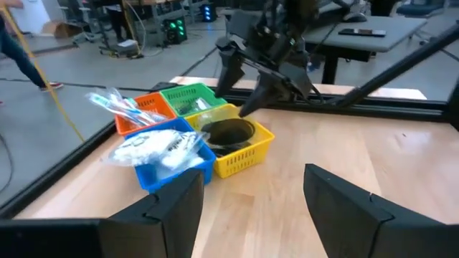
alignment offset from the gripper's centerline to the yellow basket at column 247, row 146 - Right 1.5 centimetres, then down 10.4 centimetres.
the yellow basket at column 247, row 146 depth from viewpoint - 39.7 centimetres.
